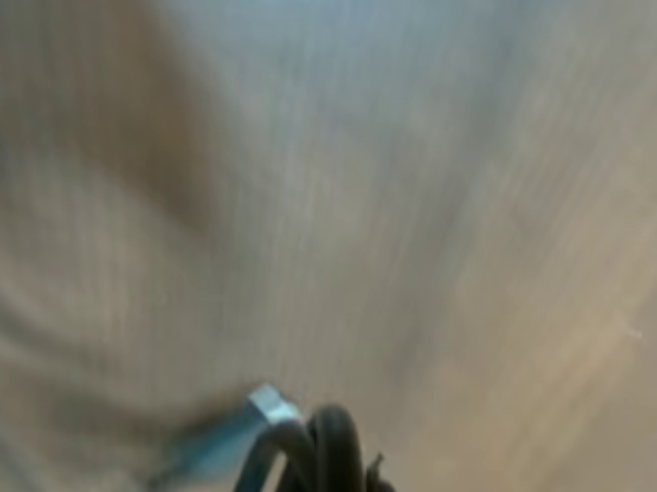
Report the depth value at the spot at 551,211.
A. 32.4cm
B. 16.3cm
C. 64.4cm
B
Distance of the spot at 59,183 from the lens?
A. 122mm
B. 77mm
A
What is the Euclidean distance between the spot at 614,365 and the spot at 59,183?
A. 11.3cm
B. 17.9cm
B
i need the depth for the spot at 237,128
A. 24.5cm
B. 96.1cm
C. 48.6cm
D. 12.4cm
D
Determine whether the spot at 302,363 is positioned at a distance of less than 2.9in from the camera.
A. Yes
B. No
B
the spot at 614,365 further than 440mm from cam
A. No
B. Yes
A
